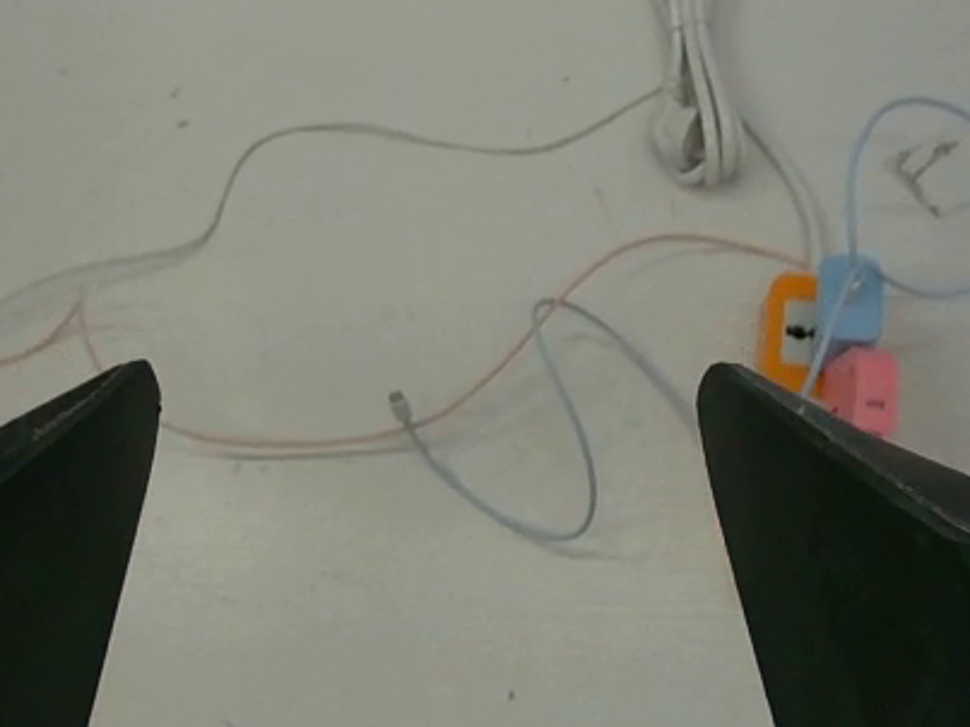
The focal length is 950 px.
left or right for the pink plug
Answer: Right
Along the gripper's axis, how far is the pink plug ahead of the jaws in millimeters? Roughly is fine. Spell it out.
Answer: One hundred thirty-one millimetres
